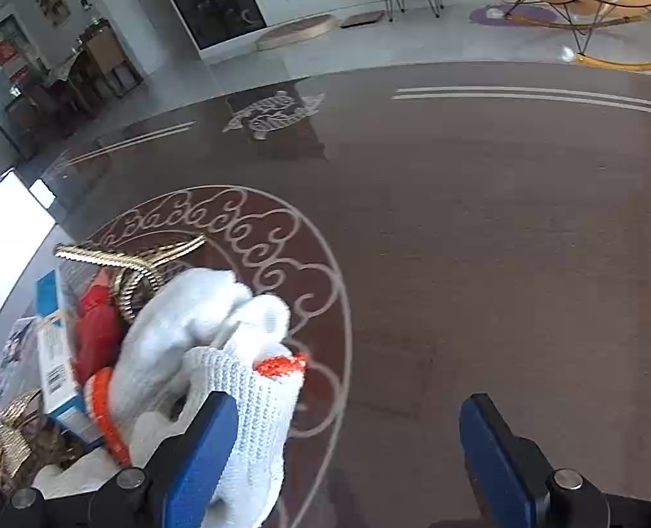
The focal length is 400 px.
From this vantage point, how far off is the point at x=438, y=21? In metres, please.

2.114 metres

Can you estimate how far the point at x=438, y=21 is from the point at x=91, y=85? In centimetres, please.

382.9 centimetres

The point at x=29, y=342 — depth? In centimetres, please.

23.8 centimetres

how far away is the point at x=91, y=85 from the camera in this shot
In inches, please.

146.4 inches

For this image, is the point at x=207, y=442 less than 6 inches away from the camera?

yes

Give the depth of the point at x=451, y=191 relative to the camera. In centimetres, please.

25.6 centimetres

